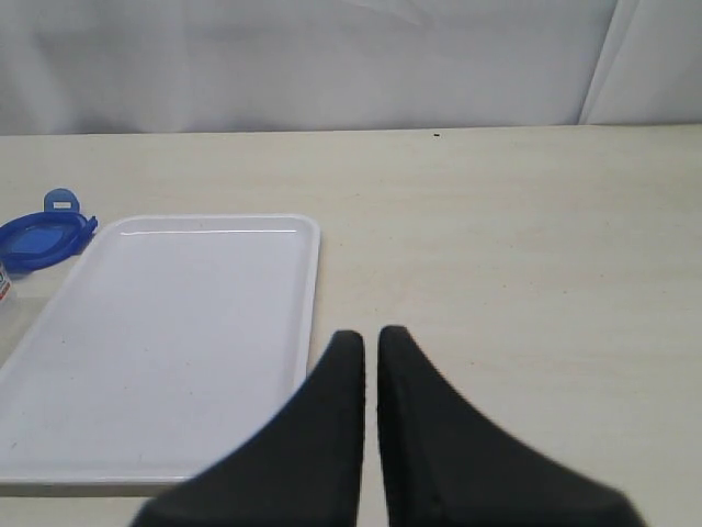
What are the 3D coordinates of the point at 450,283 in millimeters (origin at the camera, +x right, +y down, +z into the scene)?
(82, 34, 441)

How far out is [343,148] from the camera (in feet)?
2.141

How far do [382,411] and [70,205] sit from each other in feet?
1.710

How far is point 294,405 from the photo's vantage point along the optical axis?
0.082 metres

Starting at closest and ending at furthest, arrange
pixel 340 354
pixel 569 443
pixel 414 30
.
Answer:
pixel 340 354 → pixel 569 443 → pixel 414 30

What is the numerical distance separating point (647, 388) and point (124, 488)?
32.3 cm

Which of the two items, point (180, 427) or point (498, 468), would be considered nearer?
point (498, 468)

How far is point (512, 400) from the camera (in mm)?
346

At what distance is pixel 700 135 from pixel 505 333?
46.3 cm

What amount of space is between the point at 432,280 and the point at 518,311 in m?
0.071

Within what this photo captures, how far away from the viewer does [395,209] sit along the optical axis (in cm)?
53.8

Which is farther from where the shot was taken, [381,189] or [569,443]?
[381,189]

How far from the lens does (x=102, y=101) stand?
687 mm

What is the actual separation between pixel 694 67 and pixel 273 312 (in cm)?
56.9

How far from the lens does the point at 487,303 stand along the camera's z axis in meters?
0.420

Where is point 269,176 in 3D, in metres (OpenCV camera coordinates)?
(-0.089, -0.072, 0.595)

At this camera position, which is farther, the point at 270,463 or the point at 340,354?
the point at 340,354

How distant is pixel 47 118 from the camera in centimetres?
70.3

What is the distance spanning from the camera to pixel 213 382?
1.179 ft

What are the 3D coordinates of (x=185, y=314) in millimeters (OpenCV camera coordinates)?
(-125, 55, 413)

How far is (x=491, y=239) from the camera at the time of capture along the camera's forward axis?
1.611 ft

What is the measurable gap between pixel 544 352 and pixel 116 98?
0.585 metres

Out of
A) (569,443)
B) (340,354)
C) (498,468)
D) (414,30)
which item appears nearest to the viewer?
(498,468)
